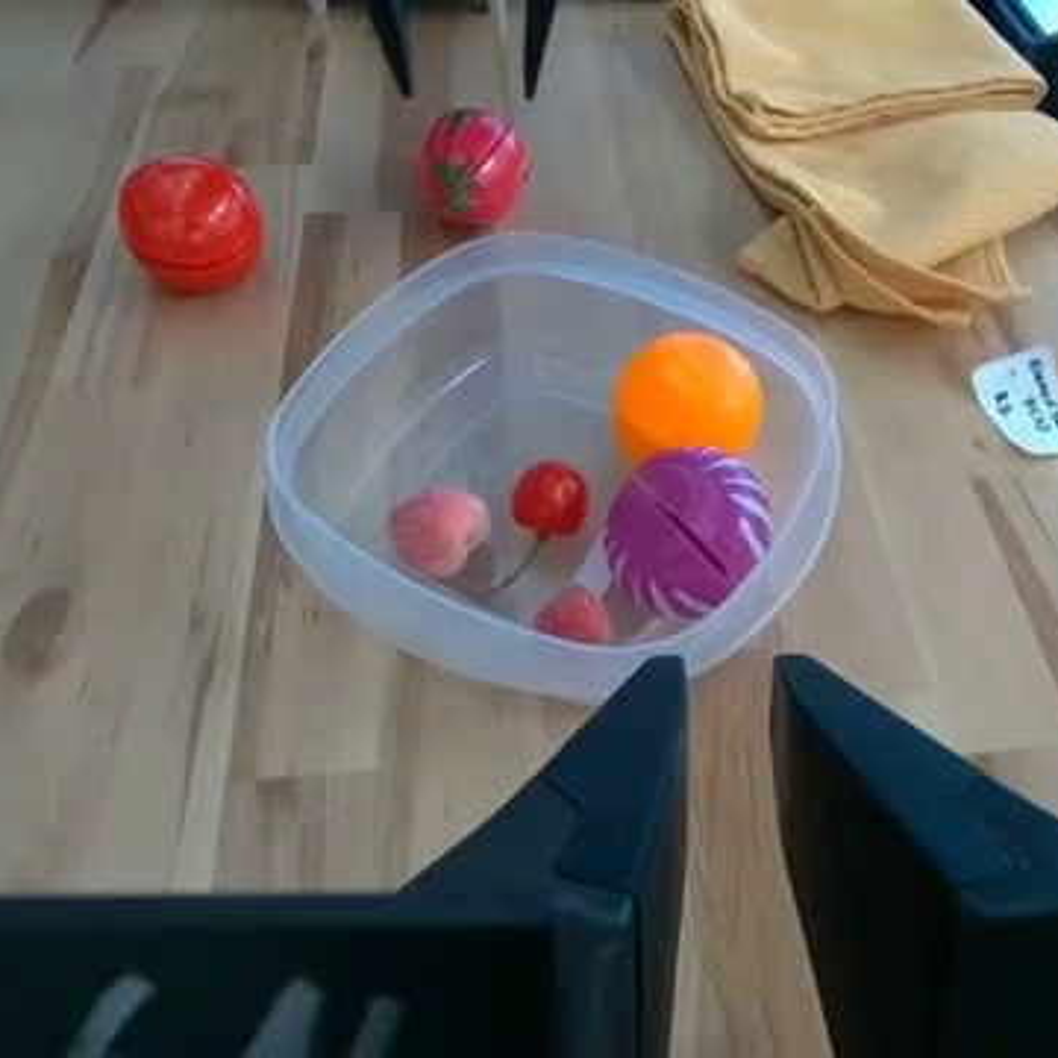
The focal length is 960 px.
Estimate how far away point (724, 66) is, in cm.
52.2
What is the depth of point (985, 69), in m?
0.536
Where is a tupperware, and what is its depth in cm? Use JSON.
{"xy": [451, 392], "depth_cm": 38.6}
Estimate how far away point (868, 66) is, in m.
0.550
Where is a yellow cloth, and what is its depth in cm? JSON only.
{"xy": [871, 98], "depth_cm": 51.8}
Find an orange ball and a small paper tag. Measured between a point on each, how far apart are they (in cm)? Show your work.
Orange ball: pixel (686, 401), depth ~ 33.3 cm
Small paper tag: pixel (1015, 383), depth ~ 41.6 cm
Gap in the image plane ~ 14.8 cm
Depth gap = 41.6 - 33.3 = 8.3 cm
Distance = sqrt(gap in the image plane**2 + depth gap**2) = sqrt(14.8**2 + 8.3**2) = 17.0 cm
